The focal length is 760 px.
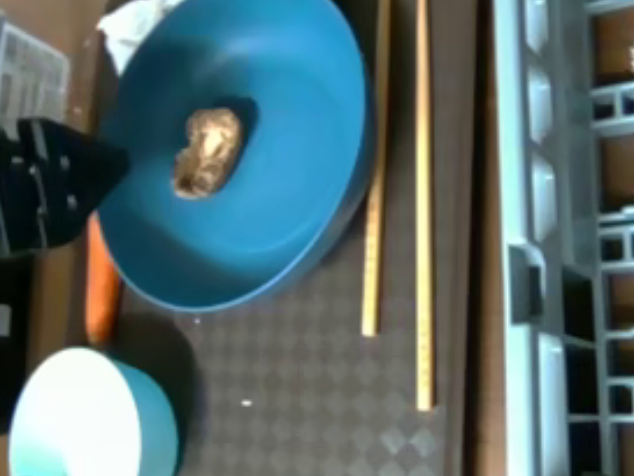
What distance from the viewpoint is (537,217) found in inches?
11.56

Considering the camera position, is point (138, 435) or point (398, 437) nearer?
point (398, 437)

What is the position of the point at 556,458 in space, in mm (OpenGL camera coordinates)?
(89, -82, -278)

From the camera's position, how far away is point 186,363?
47.5 cm

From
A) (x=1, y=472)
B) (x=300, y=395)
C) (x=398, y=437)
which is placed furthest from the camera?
(x=1, y=472)

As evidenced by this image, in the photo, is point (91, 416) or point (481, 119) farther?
point (91, 416)

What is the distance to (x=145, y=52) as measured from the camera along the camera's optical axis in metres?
0.487

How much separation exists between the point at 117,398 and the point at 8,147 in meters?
0.177

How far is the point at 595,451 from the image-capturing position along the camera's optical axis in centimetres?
31.9

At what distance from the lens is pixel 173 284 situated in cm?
45.5

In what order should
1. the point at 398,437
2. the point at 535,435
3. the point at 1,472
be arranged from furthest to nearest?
the point at 1,472
the point at 398,437
the point at 535,435

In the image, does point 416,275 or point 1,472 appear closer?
point 416,275

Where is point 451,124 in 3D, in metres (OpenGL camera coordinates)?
(0.072, 0.060, -0.405)

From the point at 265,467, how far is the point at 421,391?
108mm

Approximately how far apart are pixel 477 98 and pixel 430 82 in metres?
0.029

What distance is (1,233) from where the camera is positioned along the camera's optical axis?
1.208 ft

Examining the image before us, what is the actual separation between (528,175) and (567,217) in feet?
0.145

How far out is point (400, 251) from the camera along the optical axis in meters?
0.407

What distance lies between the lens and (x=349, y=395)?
40.6 cm

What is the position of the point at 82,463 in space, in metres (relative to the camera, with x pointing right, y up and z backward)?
(-0.155, -0.149, -0.492)

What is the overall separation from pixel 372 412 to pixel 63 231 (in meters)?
0.188

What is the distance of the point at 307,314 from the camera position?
0.431 metres

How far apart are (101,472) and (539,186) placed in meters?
0.340
